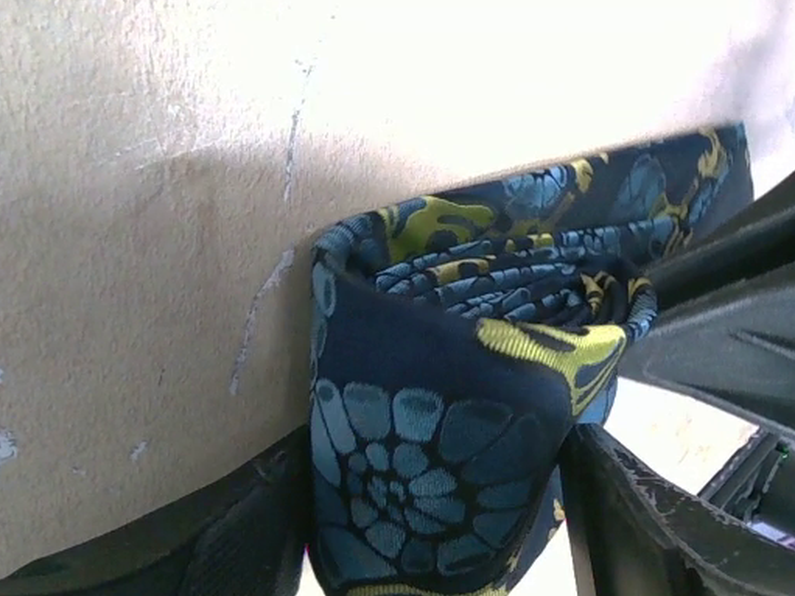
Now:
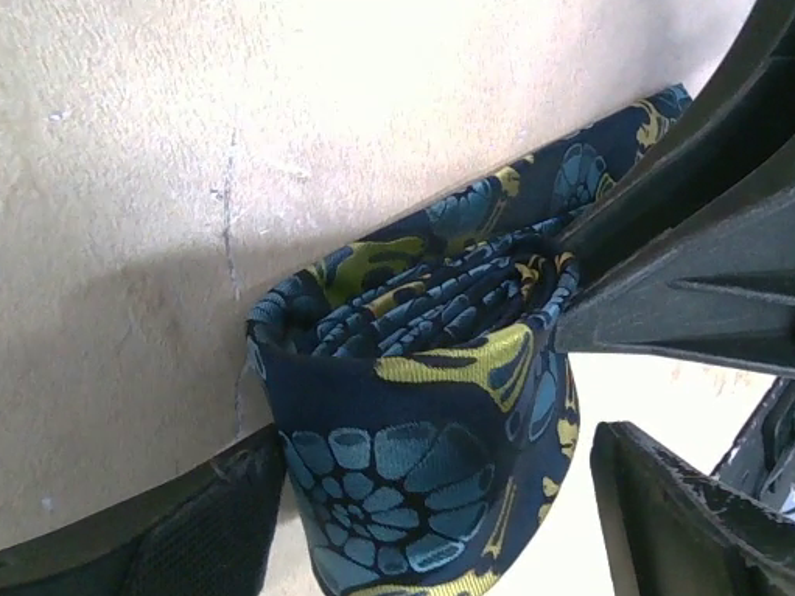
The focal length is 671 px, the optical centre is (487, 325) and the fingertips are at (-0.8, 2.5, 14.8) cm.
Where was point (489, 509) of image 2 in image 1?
[524, 518]
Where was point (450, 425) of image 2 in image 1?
[527, 414]
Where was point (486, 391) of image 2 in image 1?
[569, 387]
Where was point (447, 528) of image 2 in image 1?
[487, 531]
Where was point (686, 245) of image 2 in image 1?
[760, 297]
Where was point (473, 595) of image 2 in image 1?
out of view
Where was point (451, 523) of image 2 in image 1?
[492, 526]
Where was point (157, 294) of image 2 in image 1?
[206, 193]
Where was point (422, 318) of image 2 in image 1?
[482, 299]
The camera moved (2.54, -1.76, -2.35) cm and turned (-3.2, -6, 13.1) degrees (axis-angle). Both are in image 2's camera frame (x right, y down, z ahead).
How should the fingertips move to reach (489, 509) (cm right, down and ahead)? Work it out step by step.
Same point in image 1: (524, 518)
Lens distortion: small
Without the rotation = (524, 518) rotated by (3.2, 6, -13.1) degrees = (632, 459)
Shift in x = 632 - 489 = 143 px
Pixels from centre = 632 - 487 = 145 px
Depth = (focal length * move right - pixels from centre * move ahead) / shift = (671 * 2.54 - 145 * (-2.35)) / 143 = (1704.34 - (-340.75)) / 143 = 2045.09 / 143 = 14.3 cm
Right of the camera = (x - centre x) * depth / focal length = (489 - 487) * 14.3 / 671 = 0.0 cm
Down from the camera = (y - centre y) * depth / focal length = (509 - 325) * 14.3 / 671 = 3.9 cm
Offset = (right, down, depth) - fingertips = (0.0, 3.9, 14.3) - (-0.8, 2.5, 14.8) = (0.8, 1.4, -0.5) cm
Between the fingers? yes
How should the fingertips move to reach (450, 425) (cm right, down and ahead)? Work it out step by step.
Same point in image 1: (527, 414)
Lens distortion: small
Without the rotation = (527, 414) rotated by (3.2, 6, -13.1) degrees = (612, 358)
Shift in x = 612 - 450 = 162 px
Pixels from centre = 612 - 487 = 125 px
Depth = (focal length * move right - pixels from centre * move ahead) / shift = (671 * 2.54 - 125 * (-2.35)) / 162 = (1704.34 - (-293.75)) / 162 = 1998.09 / 162 = 12.3 cm
Right of the camera = (x - centre x) * depth / focal length = (450 - 487) * 12.3 / 671 = -0.7 cm
Down from the camera = (y - centre y) * depth / focal length = (425 - 325) * 12.3 / 671 = 1.8 cm
Offset = (right, down, depth) - fingertips = (-0.7, 1.8, 12.3) - (-0.8, 2.5, 14.8) = (0.1, -0.7, -2.5) cm
Between the fingers? no
